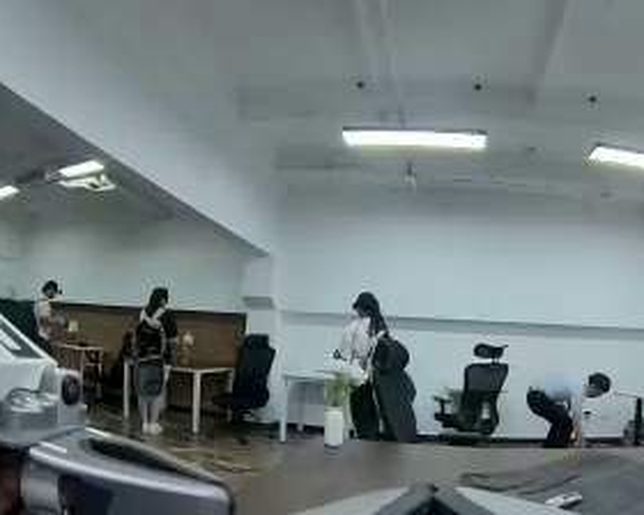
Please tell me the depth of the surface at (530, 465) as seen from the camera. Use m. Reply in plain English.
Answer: Around 0.74 metres.
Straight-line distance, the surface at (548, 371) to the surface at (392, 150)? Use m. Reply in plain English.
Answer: Best guess: 3.07 metres.
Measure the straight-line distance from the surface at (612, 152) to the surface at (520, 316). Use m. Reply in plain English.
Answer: Roughly 1.98 metres.
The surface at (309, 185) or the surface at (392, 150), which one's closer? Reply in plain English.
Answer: The surface at (392, 150).
